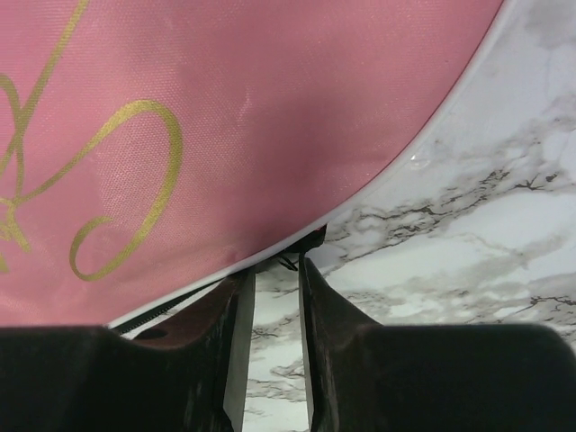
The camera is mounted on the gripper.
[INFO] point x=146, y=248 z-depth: 12.7 cm
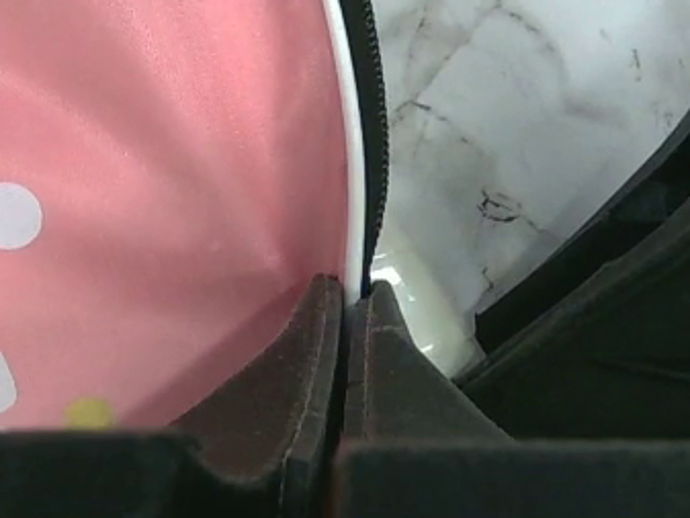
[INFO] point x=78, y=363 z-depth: 14.5 cm
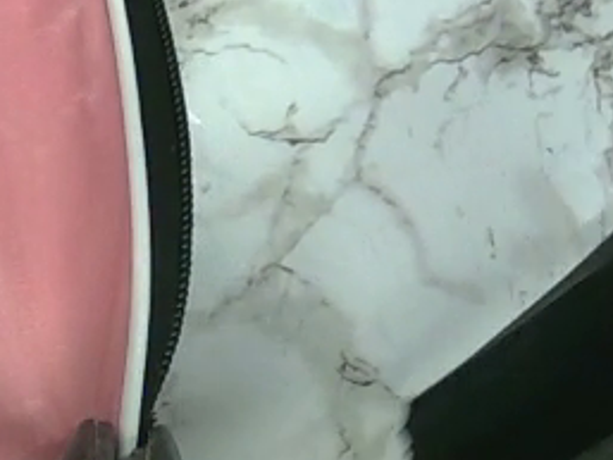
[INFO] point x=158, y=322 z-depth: 14.2 cm
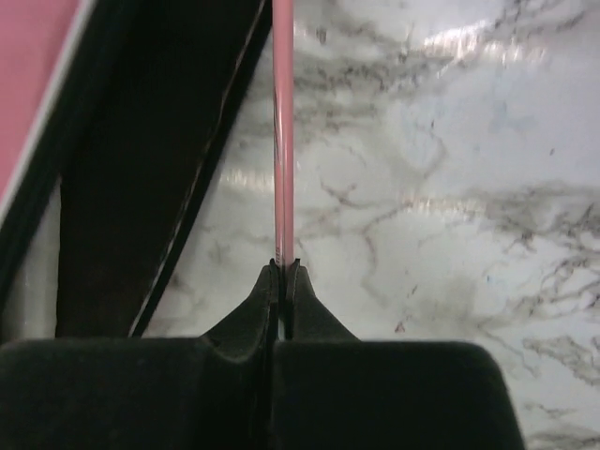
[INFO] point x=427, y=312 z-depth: 23.8 cm
